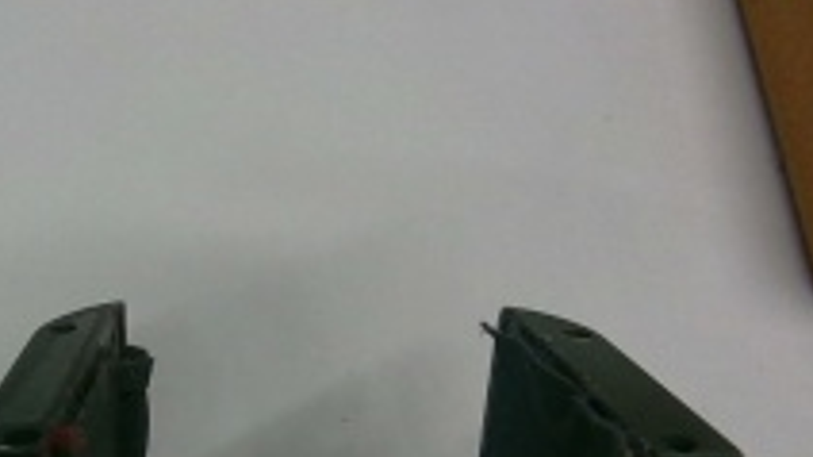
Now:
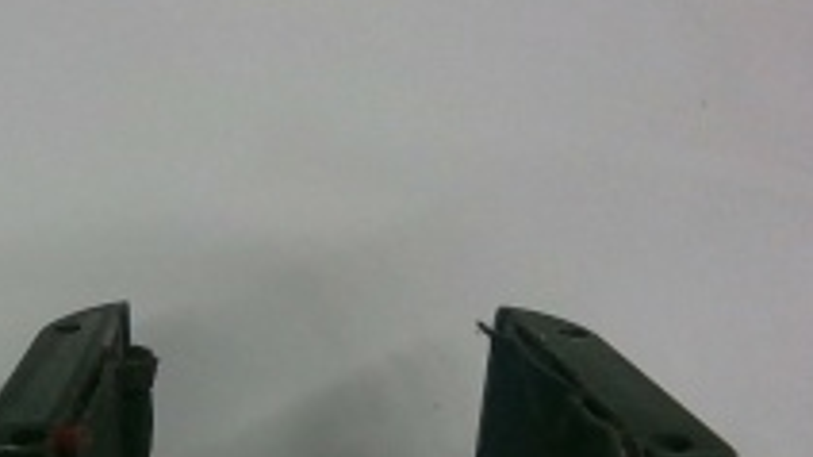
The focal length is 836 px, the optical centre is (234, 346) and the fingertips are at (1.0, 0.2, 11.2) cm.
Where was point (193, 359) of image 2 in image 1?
[182, 365]
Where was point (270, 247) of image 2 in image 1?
[249, 255]
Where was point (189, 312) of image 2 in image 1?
[177, 319]
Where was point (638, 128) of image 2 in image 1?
[568, 141]
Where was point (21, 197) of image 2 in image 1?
out of view
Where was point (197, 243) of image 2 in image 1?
[178, 251]
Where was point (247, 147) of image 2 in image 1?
[219, 158]
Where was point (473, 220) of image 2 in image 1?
[433, 230]
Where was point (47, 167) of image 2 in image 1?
[20, 176]
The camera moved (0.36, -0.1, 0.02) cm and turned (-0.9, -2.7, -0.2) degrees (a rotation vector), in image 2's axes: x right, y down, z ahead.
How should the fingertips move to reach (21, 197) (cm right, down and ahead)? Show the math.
In image 1: out of view, so can't triangulate
Depth by eye ≈ 14.2 cm
Right of the camera = (x - centre x) × depth / focal length = (21 - 234) × 14.2 / 836 = -3.6 cm
Down from the camera = (y - centre y) × depth / focal length = (197 - 346) × 14.2 / 836 = -2.5 cm
From the fingertips = (right, down, depth) - fingertips = (-3.6, -2.5, 14.2) - (1.0, 0.2, 11.2) = (-4.6, -2.7, 3.0) cm
Between the fingers? no
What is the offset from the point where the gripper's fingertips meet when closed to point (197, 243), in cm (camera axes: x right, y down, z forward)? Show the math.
In image 1: (178, 251)
Lens distortion: small
Without the rotation = (178, 251) rotated by (0.9, 2.7, 0.2) degrees = (218, 238)
Shift in x = 218 - 197 = 21 px
Pixels from centre = 218 - 234 = -16 px
Depth = (focal length × move right - pixels from centre × move ahead) / shift = (836 × 0.36 - (-16) × 0.02) / 21 = (300.96 - (-0.32)) / 21 = 301.28 / 21 = 14.3 cm
Right of the camera = (x - centre x) × depth / focal length = (197 - 234) × 14.3 / 836 = -0.6 cm
Down from the camera = (y - centre y) × depth / focal length = (243 - 346) × 14.3 / 836 = -1.8 cm
From the fingertips = (right, down, depth) - fingertips = (-0.6, -1.8, 14.3) - (1.0, 0.2, 11.2) = (-1.6, -2.0, 3.1) cm
Between the fingers? no
